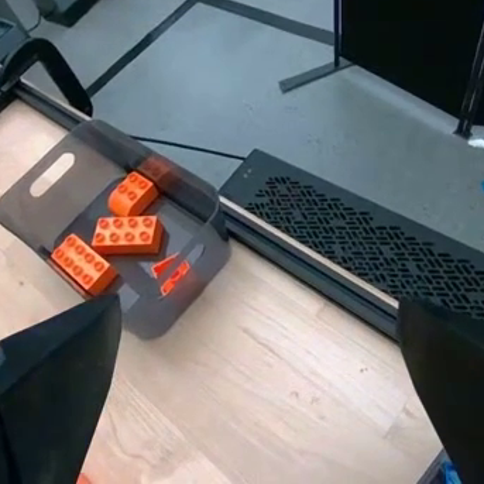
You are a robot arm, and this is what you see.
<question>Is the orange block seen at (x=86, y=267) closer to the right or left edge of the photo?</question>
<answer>Left</answer>
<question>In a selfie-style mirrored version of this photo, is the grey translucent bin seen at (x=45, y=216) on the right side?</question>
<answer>Yes</answer>
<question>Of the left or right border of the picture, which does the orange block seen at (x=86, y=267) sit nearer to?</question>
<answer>Left</answer>
